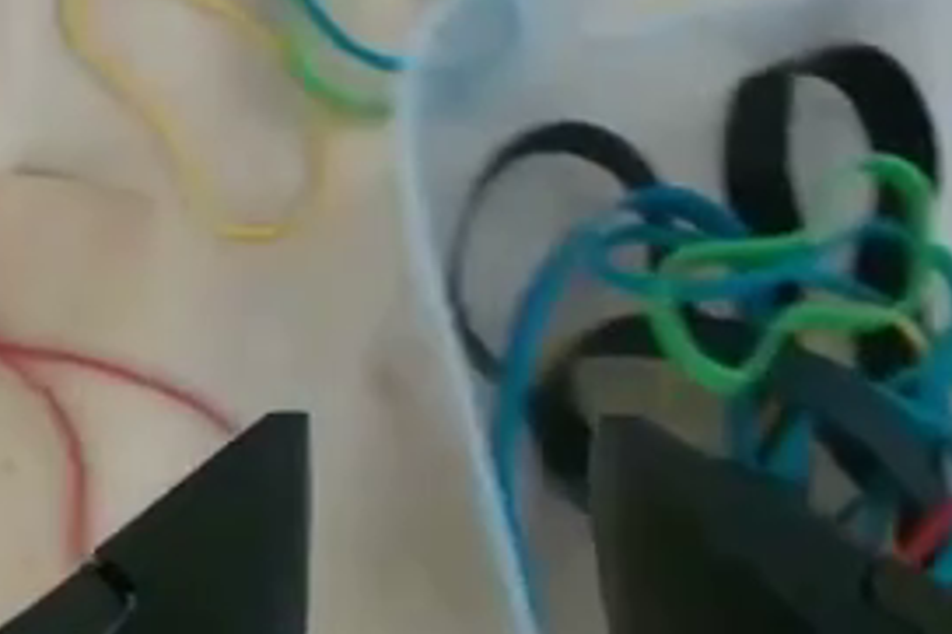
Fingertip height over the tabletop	0.14 meters
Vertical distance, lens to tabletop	0.25 meters
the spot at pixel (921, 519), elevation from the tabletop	0.04 meters
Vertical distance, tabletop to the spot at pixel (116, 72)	0.00 meters
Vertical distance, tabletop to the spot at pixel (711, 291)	0.04 meters
